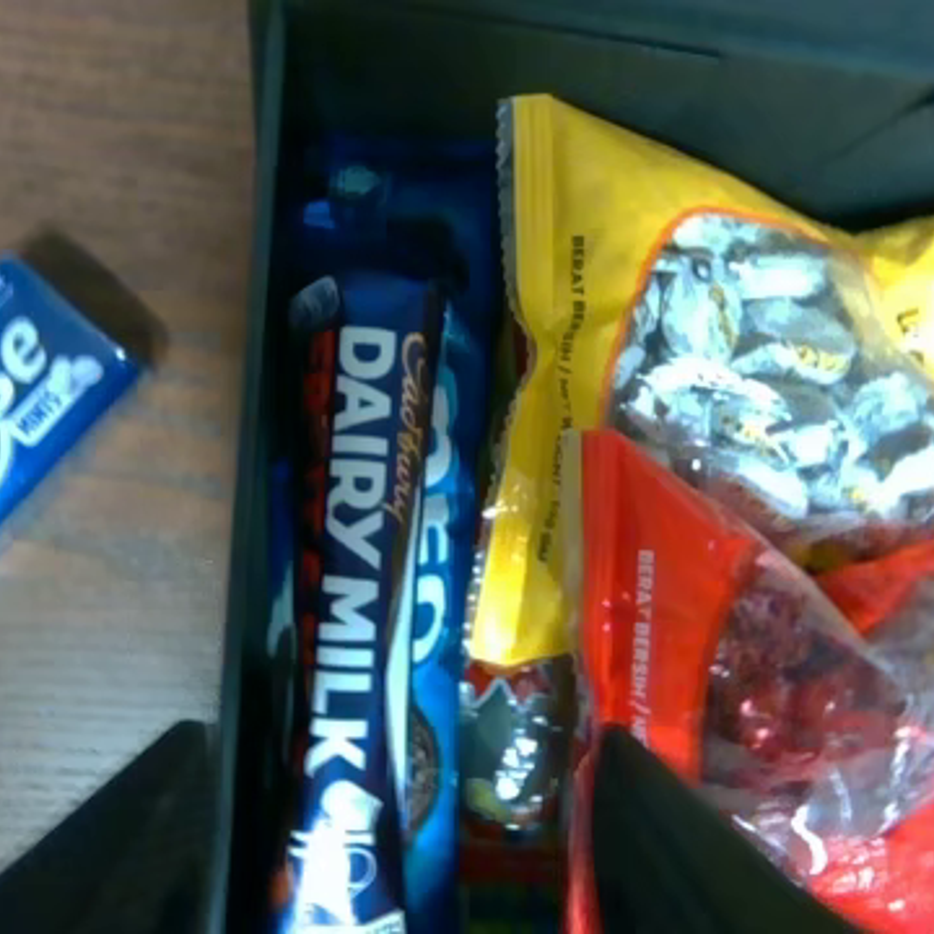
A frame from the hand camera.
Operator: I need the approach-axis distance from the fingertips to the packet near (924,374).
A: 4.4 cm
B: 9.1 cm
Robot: B
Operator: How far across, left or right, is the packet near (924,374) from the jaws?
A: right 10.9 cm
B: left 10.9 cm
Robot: A
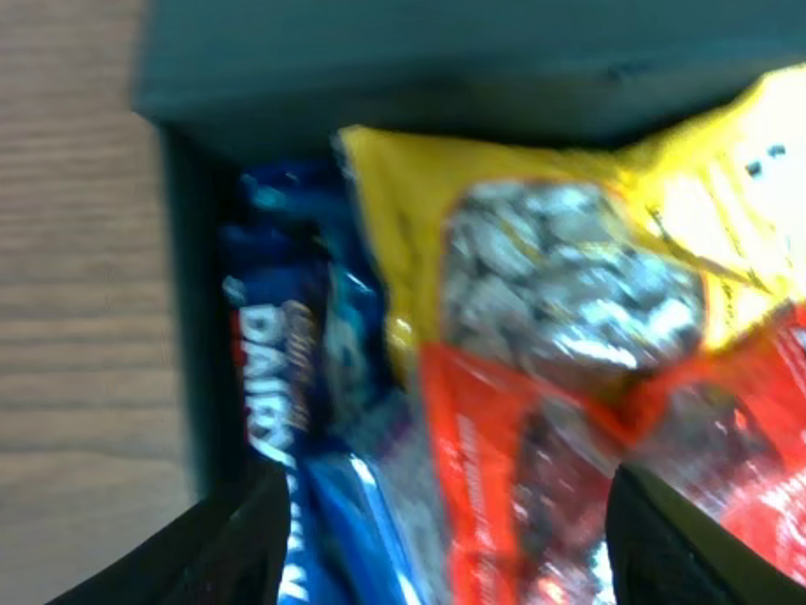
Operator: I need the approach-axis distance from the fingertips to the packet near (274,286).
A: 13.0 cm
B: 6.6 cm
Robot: B
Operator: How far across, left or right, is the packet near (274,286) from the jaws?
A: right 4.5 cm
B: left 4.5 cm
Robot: B
